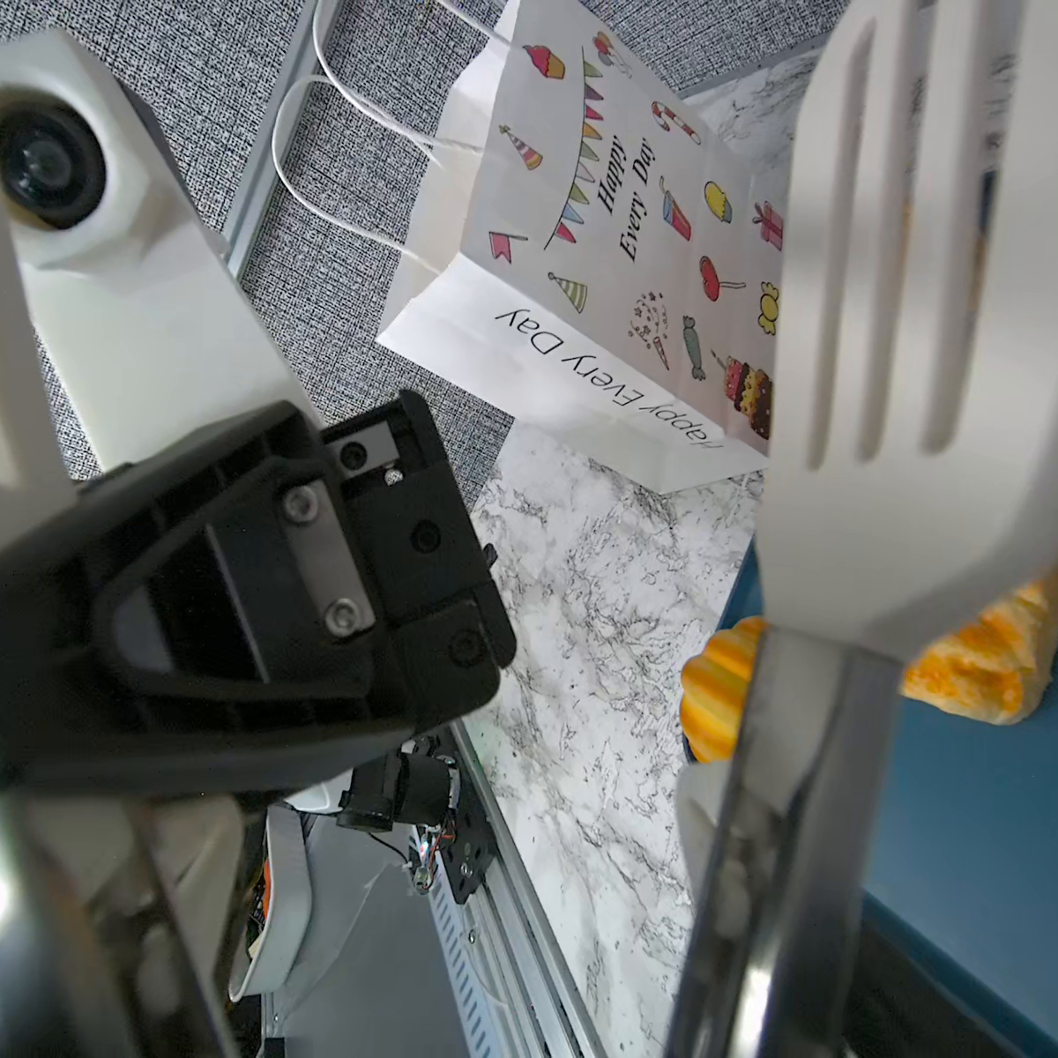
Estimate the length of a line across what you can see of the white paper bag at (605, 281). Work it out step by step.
Actual span: about 23.5 cm
Opposite edges: (533, 426), (692, 112)
Span in the image = sqrt((692 - 533)^2 + (426 - 112)^2) = 352 px
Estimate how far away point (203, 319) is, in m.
0.124
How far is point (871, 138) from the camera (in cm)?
6.8
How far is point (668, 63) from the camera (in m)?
0.704
